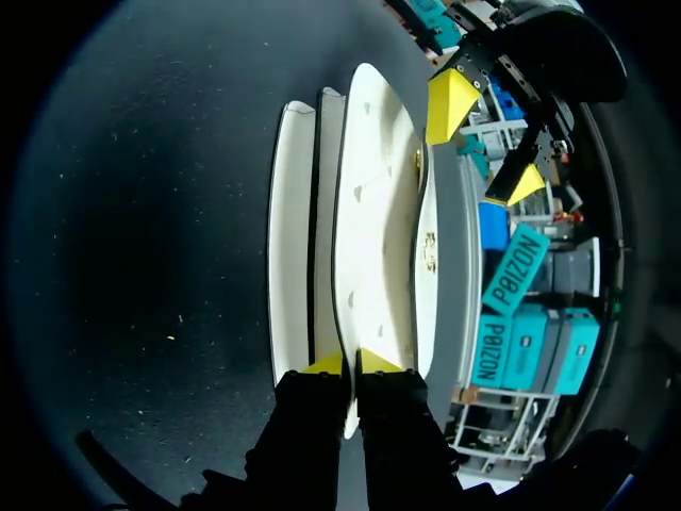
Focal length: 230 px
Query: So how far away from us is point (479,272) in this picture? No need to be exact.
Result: around 78 cm
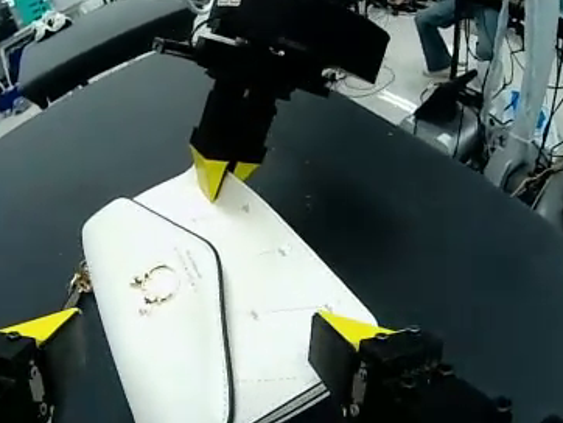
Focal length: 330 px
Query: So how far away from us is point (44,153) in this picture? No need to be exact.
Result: around 42 cm
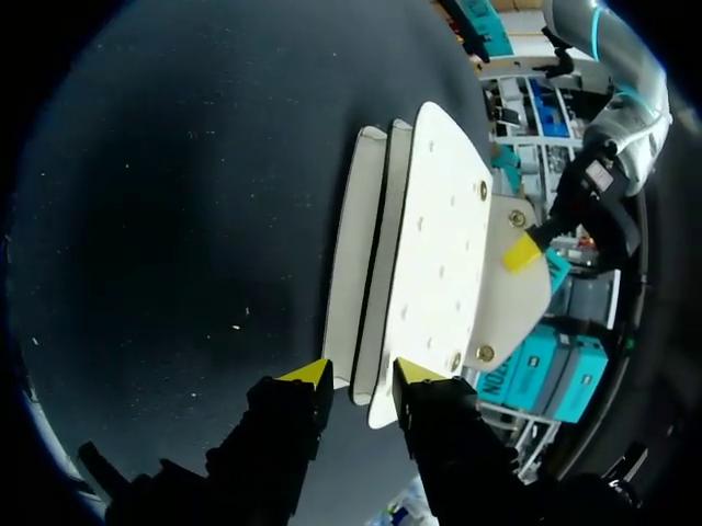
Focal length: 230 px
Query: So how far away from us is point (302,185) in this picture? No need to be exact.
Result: around 12 cm
